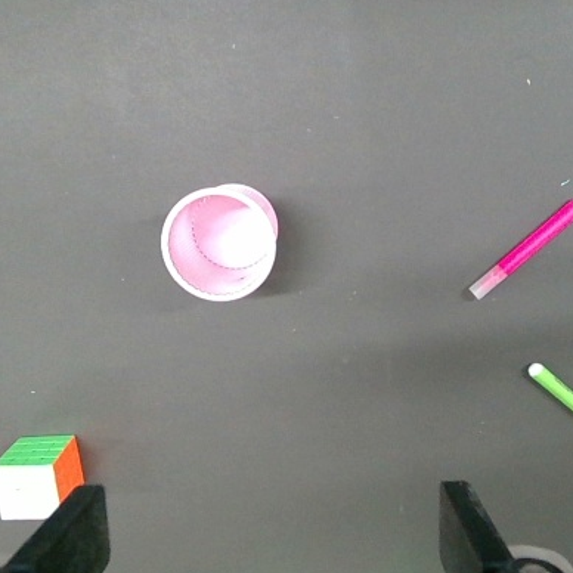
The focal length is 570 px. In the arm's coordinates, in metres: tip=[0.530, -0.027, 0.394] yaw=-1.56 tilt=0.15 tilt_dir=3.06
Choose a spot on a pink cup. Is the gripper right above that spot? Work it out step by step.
Pink cup: pixel (220, 231)
Going straight down, the gripper lands at: (306, 269)
Offset right in the picture ≈ -0.080 m
Offset up in the picture ≈ 0.040 m
Picture right, in the arm's axes = (cos(yaw), sin(yaw)) = (cos(-1.56), sin(-1.56)) = (0.011, -1.000)
Picture up, in the arm's axes = (-sin(yaw), cos(yaw)) = (1.000, 0.011)
Move = offset right * picture right + offset up * picture up = -0.080 * (0.011, -1.000) + 0.040 * (1.000, 0.011) = (0.039, 0.080) m
New position = tip + move = (0.530, -0.027) + (0.039, 0.080) = (0.569, 0.053) m
Distance to move = sqrt(0.039^2 + 0.080^2) = 0.089 m
Lined up (within 0.02 m)? 0.089 >= 0.02, so no
